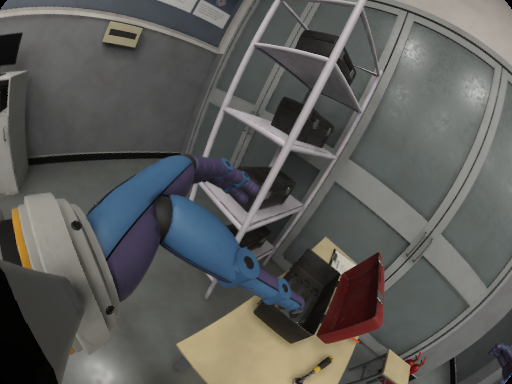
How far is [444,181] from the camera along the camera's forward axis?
2.846 feet

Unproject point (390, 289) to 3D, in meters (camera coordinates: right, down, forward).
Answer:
(1.120, 0.812, 1.153)

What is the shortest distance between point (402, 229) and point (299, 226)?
2.935ft

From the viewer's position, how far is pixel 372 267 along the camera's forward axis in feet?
2.217

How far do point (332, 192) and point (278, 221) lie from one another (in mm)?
613

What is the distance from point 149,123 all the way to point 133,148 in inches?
16.19

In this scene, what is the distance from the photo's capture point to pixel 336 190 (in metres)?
1.435

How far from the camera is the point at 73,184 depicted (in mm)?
1348

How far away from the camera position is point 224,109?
89.7 centimetres

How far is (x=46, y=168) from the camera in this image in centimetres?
122.0

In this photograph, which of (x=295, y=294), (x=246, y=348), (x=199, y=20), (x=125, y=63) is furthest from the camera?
(x=199, y=20)

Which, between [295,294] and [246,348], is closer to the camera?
[295,294]

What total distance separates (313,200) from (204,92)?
80.75 inches

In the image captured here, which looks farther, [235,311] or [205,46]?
[205,46]

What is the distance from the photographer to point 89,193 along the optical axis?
140.5 cm

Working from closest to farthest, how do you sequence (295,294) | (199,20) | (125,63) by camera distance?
(295,294), (125,63), (199,20)

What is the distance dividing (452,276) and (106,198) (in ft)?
6.089

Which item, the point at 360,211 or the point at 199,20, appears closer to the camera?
the point at 360,211

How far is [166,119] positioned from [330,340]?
278.3 cm

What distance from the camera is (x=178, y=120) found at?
2.436 metres

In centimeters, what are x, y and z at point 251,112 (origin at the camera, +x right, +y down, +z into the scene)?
(-4.6, -81.2, 182.1)

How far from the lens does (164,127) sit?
234.6cm

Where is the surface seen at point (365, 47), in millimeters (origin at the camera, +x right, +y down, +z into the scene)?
(916, -1208, 1070)
